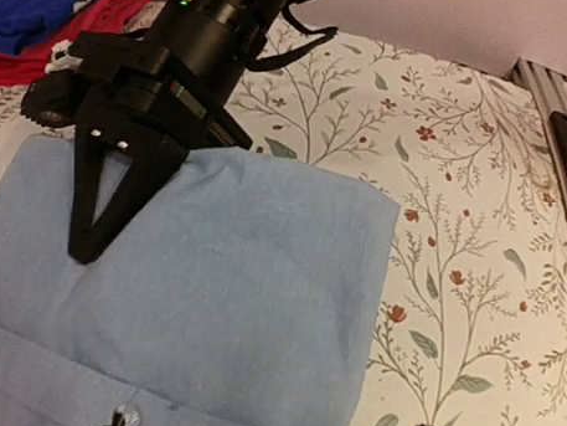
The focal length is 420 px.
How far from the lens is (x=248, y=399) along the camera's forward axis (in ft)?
0.53

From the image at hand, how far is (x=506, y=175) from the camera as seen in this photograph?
343 mm

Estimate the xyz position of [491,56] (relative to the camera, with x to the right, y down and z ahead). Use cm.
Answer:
(28.0, -21.2, 49.7)

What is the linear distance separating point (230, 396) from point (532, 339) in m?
0.22

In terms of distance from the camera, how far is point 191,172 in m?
0.20

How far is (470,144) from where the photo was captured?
14.19 inches

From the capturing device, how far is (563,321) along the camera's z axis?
262mm

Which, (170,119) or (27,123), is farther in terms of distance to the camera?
(27,123)

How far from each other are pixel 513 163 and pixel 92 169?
348mm

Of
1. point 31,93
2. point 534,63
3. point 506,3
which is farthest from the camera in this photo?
point 534,63

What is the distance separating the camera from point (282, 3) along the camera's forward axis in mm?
210

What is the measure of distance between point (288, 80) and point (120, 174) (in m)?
0.23

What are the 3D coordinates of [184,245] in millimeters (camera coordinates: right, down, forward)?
(-45, 14, 187)

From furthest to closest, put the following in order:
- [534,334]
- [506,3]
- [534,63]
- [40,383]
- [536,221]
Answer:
1. [534,63]
2. [506,3]
3. [536,221]
4. [534,334]
5. [40,383]

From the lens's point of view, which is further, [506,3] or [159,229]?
[506,3]

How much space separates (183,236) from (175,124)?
0.166ft

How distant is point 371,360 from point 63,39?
1.203ft

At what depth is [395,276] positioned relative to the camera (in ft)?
0.89

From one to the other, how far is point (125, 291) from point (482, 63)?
530 mm

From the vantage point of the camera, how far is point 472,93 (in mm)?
413

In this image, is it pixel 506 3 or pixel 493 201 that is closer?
pixel 493 201

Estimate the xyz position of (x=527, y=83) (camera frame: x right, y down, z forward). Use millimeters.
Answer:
(303, -163, 451)

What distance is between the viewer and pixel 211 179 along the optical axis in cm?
19.8
